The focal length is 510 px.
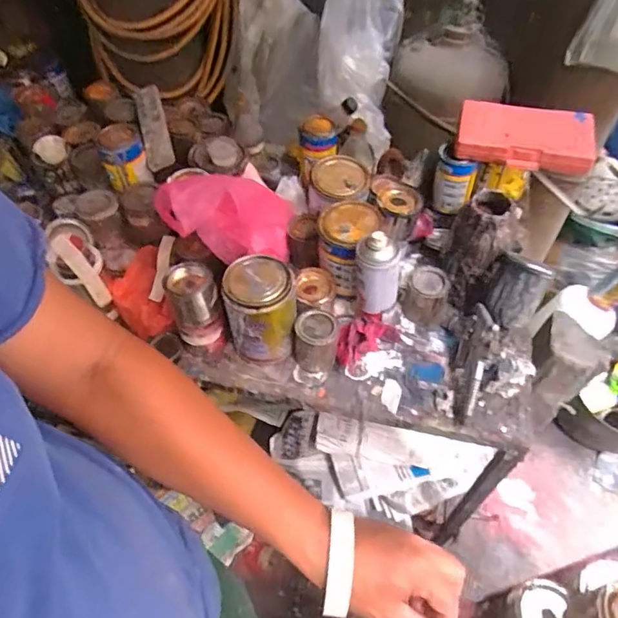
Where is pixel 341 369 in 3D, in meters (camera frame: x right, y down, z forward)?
(0.051, 0.095, 0.799)

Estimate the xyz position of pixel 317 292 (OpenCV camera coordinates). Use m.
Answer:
(0.013, -0.026, 0.813)

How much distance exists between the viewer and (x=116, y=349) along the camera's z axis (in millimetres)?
394

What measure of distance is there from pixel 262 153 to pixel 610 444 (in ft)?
4.106

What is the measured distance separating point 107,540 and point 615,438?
1.476 m

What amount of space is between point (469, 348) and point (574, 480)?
2.954ft

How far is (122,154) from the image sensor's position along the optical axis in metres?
0.831

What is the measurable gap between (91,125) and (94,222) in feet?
0.697

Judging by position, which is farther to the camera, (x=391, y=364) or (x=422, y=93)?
(x=422, y=93)

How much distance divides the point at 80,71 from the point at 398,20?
91.7 cm

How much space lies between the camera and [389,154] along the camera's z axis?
1.042 m

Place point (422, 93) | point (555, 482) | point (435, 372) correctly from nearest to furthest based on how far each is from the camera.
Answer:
point (435, 372) < point (422, 93) < point (555, 482)

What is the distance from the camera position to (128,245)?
0.864 m

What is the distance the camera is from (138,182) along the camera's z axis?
2.868 feet

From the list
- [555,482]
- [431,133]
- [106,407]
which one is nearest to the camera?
[106,407]

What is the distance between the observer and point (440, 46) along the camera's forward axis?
104.4 cm

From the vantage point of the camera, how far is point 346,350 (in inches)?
30.77

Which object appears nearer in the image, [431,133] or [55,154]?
[55,154]

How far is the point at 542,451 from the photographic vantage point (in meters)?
1.464

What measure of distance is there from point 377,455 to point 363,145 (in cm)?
66.8

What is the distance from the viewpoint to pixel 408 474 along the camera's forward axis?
1.127 m

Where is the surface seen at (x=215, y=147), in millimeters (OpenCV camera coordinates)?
(-169, -291, 912)

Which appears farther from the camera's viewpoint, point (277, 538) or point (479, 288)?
point (479, 288)
